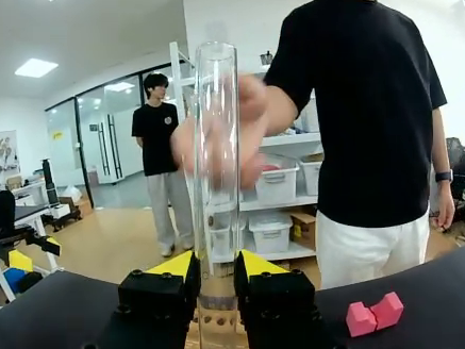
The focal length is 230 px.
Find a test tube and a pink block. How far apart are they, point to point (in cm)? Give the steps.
Test tube: pixel (217, 163), depth ≈ 10.8 cm
Pink block: pixel (361, 321), depth ≈ 21.5 cm
Difference across the image ≈ 28.9 cm
Depth difference = 21.5 - 10.8 = 10.7 cm
Distance = sqrt(difference across the image^2 + depth difference^2) = sqrt(28.9^2 + 10.7^2) = 30.8 cm
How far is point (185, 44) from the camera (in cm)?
277.7
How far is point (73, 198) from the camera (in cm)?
349.7
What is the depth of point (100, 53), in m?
2.811
